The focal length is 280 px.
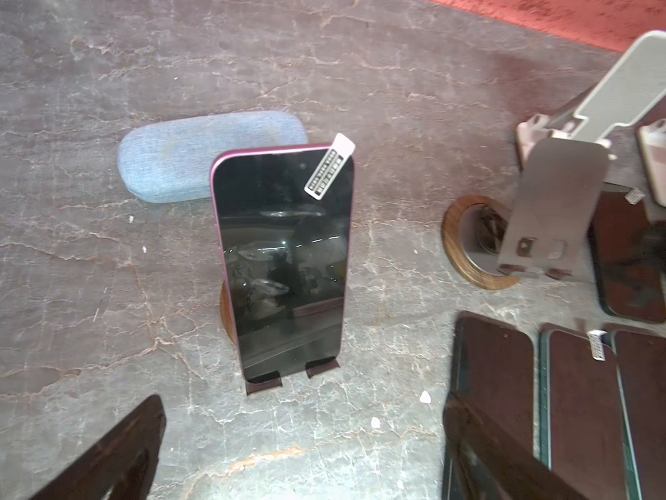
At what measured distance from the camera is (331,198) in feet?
0.48

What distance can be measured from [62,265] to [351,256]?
0.794 feet

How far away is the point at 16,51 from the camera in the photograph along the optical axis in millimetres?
241

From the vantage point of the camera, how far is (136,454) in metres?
0.07

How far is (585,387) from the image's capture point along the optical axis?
28.1 centimetres

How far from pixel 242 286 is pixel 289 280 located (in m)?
0.03

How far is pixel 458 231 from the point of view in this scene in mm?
295

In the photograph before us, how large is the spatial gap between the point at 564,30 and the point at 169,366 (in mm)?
679

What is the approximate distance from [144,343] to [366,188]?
23.7 centimetres

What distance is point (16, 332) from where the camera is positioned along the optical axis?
0.18 metres

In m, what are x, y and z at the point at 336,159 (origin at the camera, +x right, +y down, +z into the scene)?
(0.001, -0.041, 0.136)

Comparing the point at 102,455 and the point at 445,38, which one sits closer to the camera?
the point at 102,455

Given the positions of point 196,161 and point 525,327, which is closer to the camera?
point 196,161

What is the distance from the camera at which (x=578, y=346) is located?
29.0cm

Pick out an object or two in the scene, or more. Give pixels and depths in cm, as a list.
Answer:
- phone stand (262, 386): 19.1 cm
- table (37, 173): 21.7 cm

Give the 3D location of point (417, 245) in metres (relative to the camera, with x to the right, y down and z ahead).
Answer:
(0.082, -0.004, 0.289)

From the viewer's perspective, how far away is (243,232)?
13.4cm

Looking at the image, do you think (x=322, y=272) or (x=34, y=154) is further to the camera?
(x=34, y=154)
